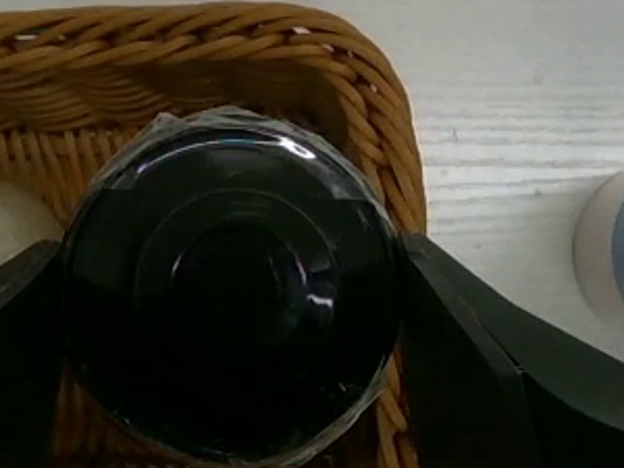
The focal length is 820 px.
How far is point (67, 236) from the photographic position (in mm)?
139

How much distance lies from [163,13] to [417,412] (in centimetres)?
13.0

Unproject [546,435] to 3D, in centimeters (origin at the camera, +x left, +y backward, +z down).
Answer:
(-2.0, -7.3, 1.7)

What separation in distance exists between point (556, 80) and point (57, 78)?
0.525ft

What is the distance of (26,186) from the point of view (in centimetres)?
26.2

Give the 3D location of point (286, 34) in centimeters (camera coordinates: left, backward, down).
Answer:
(0.7, -21.4, -5.3)

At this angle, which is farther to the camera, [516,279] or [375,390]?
[516,279]

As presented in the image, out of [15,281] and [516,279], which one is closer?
[15,281]

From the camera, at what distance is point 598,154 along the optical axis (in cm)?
27.0

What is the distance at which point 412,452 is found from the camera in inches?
8.21

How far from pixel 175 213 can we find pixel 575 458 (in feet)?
0.27

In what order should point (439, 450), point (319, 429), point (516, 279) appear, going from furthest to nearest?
point (516, 279), point (319, 429), point (439, 450)

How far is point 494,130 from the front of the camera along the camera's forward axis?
272mm

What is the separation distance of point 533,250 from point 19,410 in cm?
19.1

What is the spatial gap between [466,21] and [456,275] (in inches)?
6.81

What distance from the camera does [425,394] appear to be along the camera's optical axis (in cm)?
12.7

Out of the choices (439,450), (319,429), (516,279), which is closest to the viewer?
(439,450)

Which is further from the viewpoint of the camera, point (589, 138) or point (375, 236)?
point (589, 138)

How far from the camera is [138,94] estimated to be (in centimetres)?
24.0

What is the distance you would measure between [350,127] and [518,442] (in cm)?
13.9

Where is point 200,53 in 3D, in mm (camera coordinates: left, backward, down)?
(30, -213, -48)

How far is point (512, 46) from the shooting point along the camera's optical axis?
0.27 metres

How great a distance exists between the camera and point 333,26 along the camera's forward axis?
8.34 inches
